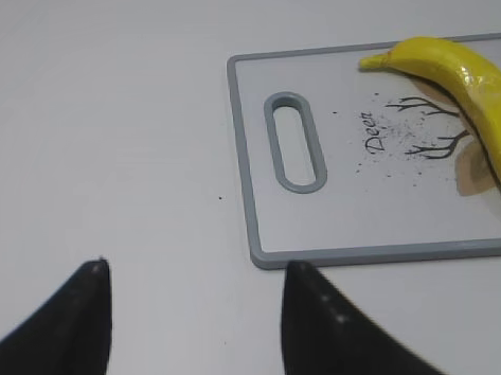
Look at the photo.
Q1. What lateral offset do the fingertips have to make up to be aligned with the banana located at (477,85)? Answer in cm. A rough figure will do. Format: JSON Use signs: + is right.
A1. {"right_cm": 23}

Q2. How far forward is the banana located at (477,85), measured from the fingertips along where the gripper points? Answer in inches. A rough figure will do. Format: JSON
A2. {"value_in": 12}

